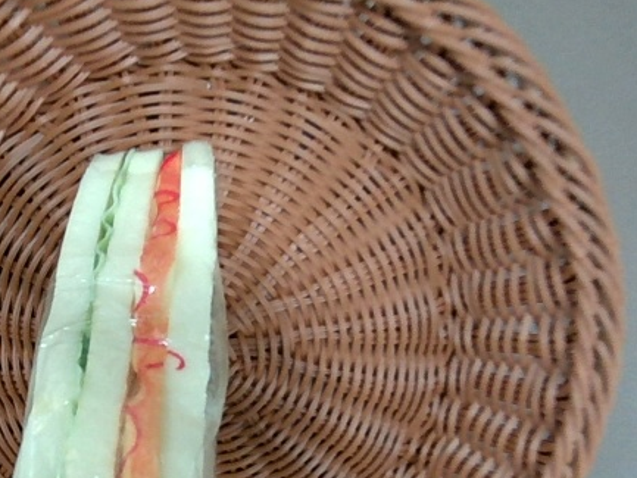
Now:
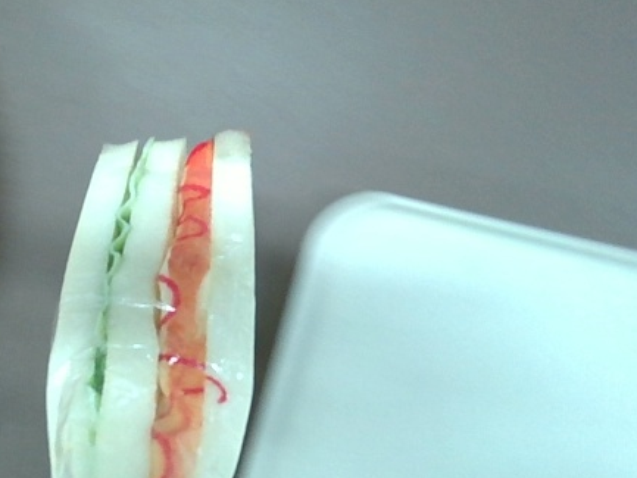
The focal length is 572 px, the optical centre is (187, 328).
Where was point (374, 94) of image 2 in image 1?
out of view
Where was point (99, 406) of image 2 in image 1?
moved
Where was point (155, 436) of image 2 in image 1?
moved
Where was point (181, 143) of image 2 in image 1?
moved
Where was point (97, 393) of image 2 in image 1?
moved
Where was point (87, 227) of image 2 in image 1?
moved
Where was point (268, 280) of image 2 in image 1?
out of view
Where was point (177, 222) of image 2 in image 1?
moved
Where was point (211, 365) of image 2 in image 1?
moved
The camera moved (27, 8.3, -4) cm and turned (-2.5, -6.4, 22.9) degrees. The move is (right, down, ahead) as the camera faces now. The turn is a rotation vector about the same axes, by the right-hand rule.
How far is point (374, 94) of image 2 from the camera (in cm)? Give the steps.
Match in image 1: out of view, so can't triangulate
Estimated depth ≈ 26.8 cm
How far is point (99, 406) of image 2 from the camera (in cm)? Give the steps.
Match in image 1: it moved, so can't triangulate
Estimated depth ≈ 12.6 cm
